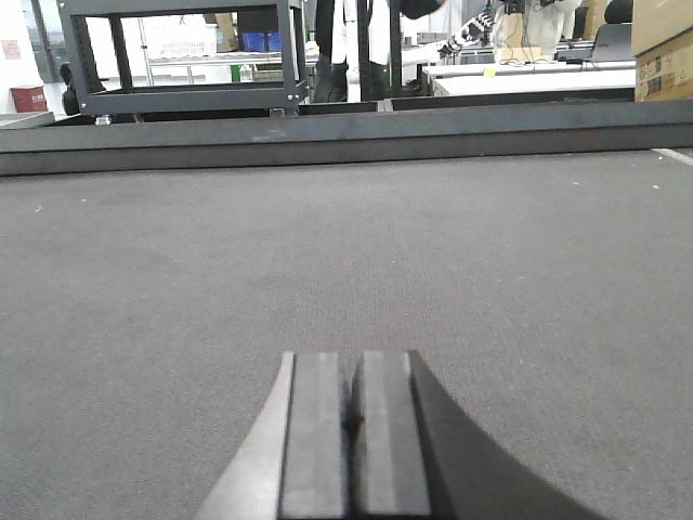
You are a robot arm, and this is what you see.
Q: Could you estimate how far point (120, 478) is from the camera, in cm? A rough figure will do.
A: 29cm
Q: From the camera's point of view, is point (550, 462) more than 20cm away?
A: yes
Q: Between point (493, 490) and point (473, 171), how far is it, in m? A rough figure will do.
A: 0.80m
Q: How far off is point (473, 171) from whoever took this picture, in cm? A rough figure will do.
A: 83cm
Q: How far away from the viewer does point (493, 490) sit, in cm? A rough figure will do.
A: 7cm
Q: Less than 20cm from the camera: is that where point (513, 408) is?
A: no
